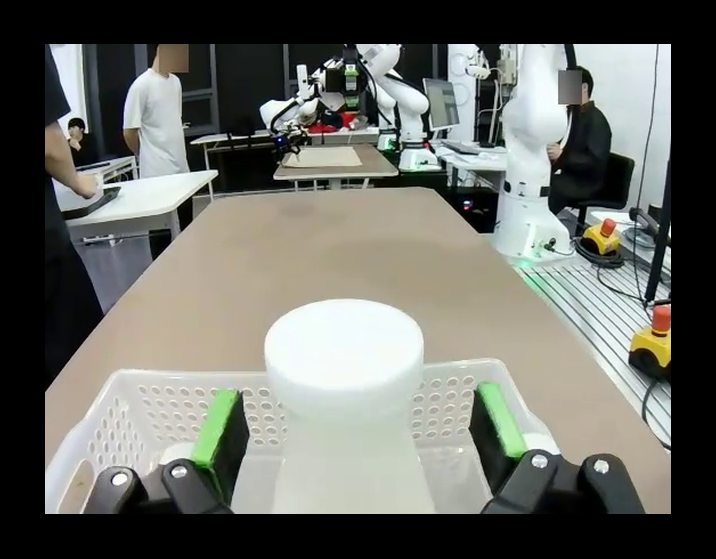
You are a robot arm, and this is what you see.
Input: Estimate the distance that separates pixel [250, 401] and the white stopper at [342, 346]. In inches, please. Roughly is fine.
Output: about 7 inches
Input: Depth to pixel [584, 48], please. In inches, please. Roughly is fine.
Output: about 120 inches
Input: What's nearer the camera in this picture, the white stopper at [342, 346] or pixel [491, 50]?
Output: the white stopper at [342, 346]
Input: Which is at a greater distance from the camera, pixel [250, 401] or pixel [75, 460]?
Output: pixel [250, 401]
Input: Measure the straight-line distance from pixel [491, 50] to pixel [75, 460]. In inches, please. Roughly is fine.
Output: about 218 inches
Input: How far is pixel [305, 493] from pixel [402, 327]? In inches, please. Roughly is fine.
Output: about 3 inches
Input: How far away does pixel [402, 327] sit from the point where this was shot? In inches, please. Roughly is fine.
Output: about 5 inches
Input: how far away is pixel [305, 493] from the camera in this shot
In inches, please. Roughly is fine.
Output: about 6 inches
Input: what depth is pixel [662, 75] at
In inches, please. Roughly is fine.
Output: about 84 inches
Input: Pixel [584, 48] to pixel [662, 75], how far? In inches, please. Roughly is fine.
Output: about 45 inches
